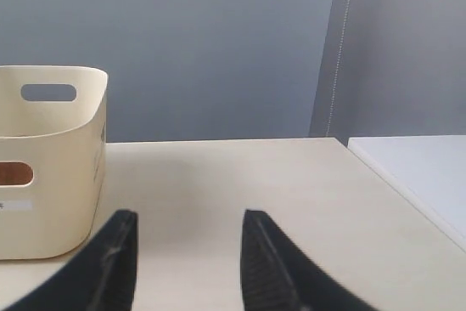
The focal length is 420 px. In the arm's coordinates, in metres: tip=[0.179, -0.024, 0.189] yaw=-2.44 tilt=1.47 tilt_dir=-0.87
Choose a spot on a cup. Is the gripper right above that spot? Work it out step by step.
Cup: pixel (9, 174)
Going straight down, the gripper lands: below the picture
Gap right in the picture ≈ -0.209 m
Gap up in the picture ≈ 0.330 m
Picture right, in the arm's axes = (cos(yaw), sin(yaw)) = (cos(-2.44), sin(-2.44)) = (-0.764, -0.645)
Picture up, in the arm's axes = (-sin(yaw), cos(yaw)) = (0.645, -0.764)
Move = gap right * picture right + gap up * picture up = -0.209 * (-0.764, -0.645) + 0.330 * (0.645, -0.764) = (0.373, -0.117) m
New position = tip + move = (0.179, -0.024) + (0.373, -0.117) = (0.552, -0.141) m
Distance to move = sqrt(0.373^2 + (-0.117)^2) = 0.391 m
Lined up (within 0.02 m)? 0.391 >= 0.02, so no
